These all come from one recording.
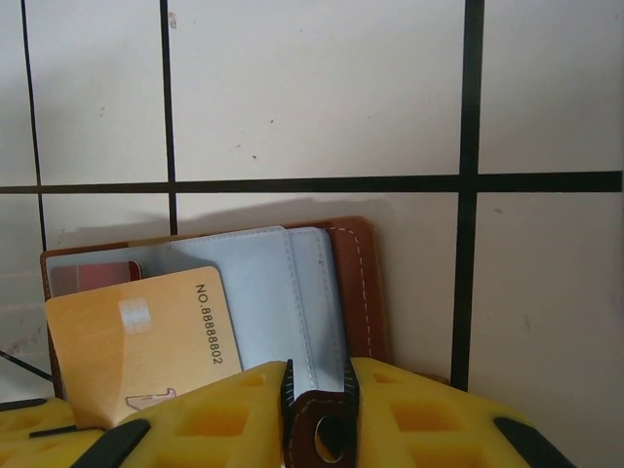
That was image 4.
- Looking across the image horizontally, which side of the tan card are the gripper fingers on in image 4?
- Right
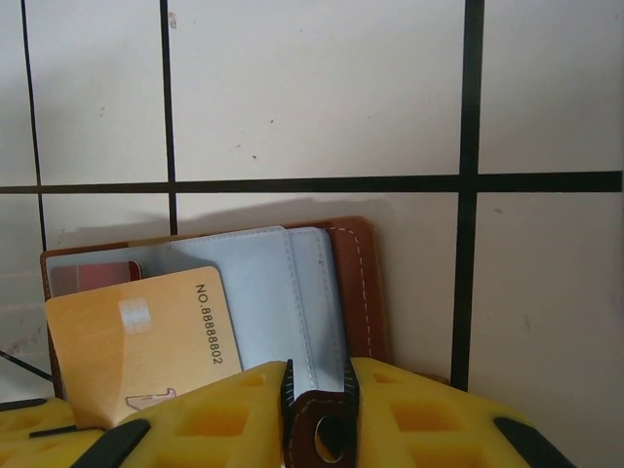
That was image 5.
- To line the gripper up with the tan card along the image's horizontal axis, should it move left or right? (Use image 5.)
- Left
